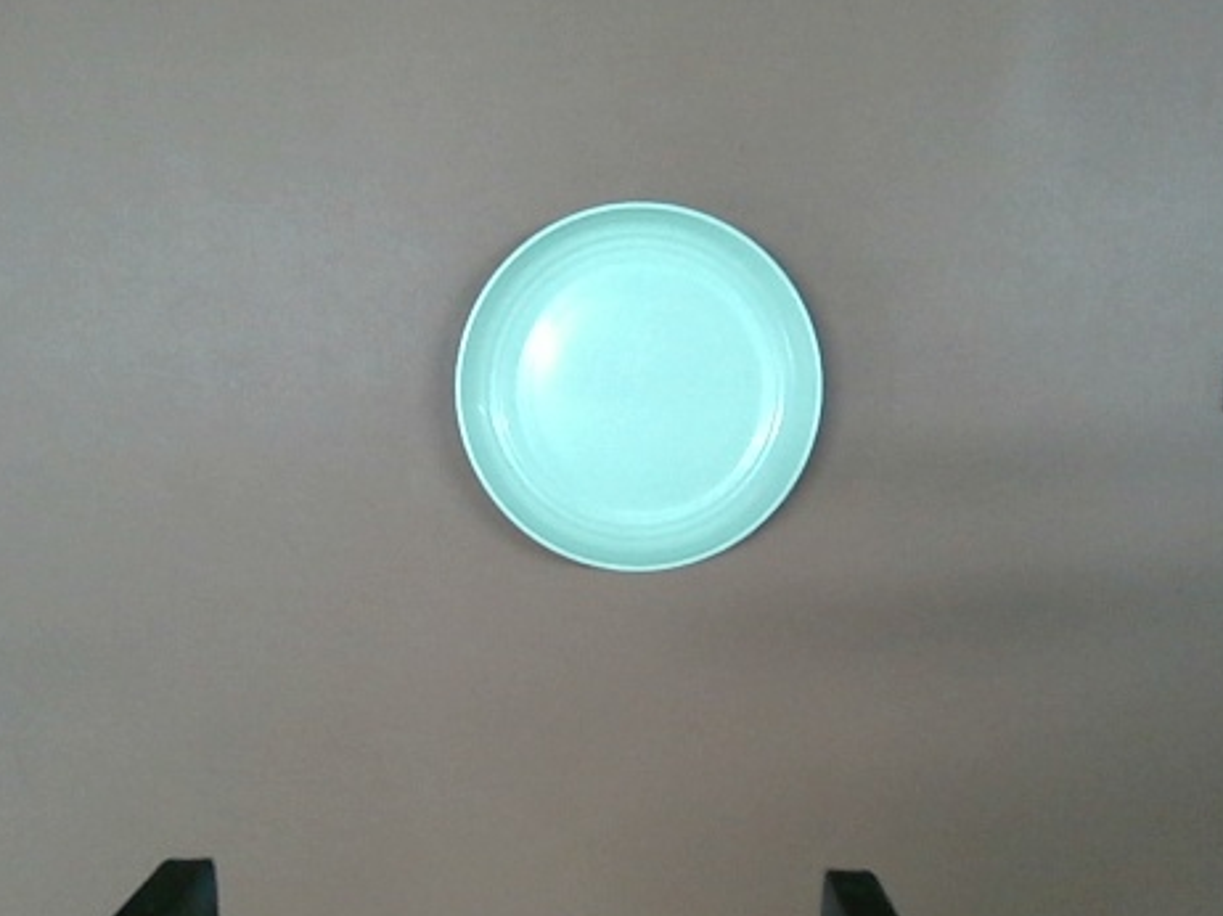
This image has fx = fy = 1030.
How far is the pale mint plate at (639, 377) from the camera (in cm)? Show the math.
Real size: about 19.9 cm
Opposite edges: (639, 205), (639, 570)
Size in pixels = 570 - 205 = 365 px
Distance = focal length * real size / size in pixels = 1030 * 19.9 / 365 = 56.2 cm
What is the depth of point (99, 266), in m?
0.579
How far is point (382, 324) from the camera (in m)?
0.581
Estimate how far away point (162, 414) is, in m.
0.592
